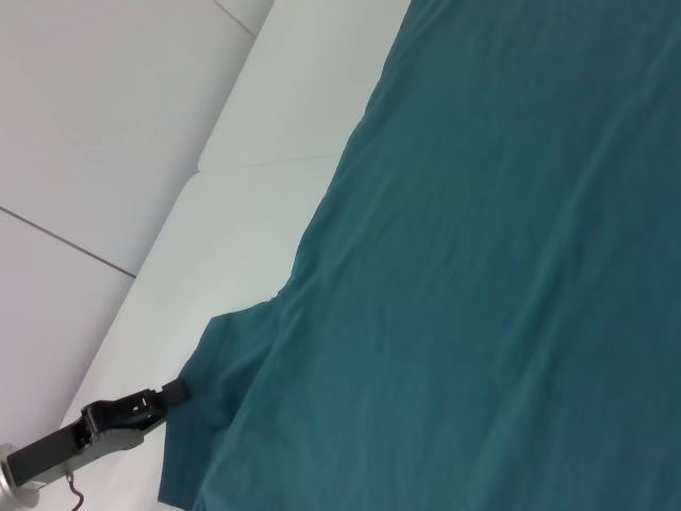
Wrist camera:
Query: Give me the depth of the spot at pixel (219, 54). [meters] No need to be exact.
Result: approximately 0.88 meters
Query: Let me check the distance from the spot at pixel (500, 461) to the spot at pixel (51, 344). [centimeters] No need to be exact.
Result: approximately 61 centimeters
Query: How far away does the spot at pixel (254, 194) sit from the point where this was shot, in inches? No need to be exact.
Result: approximately 28 inches
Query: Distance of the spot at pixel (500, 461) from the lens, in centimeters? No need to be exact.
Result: approximately 36 centimeters
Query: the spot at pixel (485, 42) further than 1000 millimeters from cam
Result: no
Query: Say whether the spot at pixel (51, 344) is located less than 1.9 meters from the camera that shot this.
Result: yes
